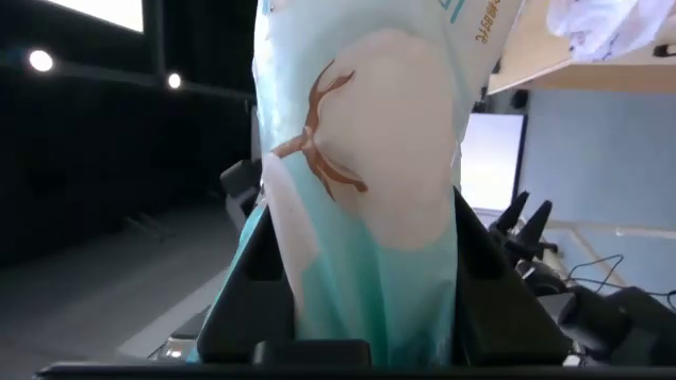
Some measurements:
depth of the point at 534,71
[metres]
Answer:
0.894 m.
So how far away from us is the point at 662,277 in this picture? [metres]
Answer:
1.564 m.
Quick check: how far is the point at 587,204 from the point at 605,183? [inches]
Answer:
7.4 in.
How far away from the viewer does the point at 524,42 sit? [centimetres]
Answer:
100.4 cm.
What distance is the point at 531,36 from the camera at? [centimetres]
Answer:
93.1 cm.
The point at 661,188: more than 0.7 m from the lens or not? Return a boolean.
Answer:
True
